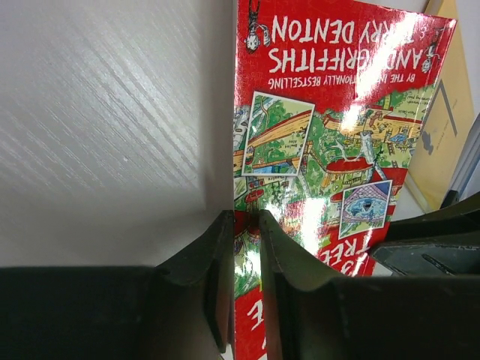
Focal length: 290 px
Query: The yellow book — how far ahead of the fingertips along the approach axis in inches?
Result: 7.1 in
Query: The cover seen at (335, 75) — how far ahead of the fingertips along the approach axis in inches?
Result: 1.7 in
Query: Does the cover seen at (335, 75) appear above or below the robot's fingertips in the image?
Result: above
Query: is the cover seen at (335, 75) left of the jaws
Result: nope
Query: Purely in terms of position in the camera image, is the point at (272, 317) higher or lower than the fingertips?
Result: lower
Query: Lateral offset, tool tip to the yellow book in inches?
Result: 8.8 in right
